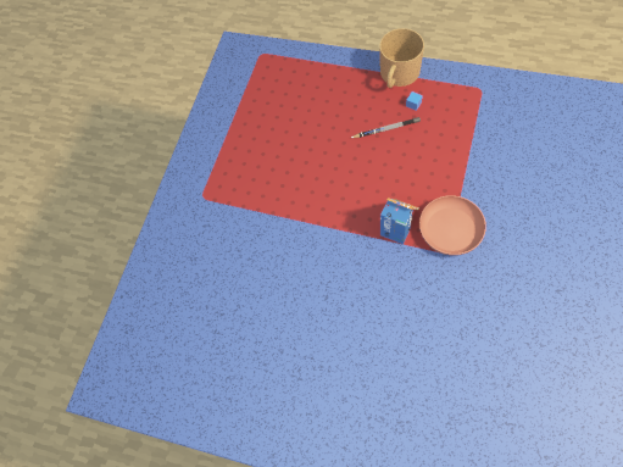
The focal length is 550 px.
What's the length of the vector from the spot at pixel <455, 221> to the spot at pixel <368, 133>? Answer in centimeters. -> 25 centimeters
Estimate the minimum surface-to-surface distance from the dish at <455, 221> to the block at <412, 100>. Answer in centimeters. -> 21 centimeters
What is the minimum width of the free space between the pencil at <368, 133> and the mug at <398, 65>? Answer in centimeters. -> 8 centimeters
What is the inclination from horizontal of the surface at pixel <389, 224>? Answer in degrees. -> 89°
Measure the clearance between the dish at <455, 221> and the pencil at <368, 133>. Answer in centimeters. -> 18 centimeters
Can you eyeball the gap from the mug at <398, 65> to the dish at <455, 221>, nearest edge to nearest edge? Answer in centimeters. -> 26 centimeters
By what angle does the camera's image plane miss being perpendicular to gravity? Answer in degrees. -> 25°
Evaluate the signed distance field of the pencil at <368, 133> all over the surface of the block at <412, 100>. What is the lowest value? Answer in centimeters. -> 2 centimeters
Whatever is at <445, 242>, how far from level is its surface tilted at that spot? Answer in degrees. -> 1°
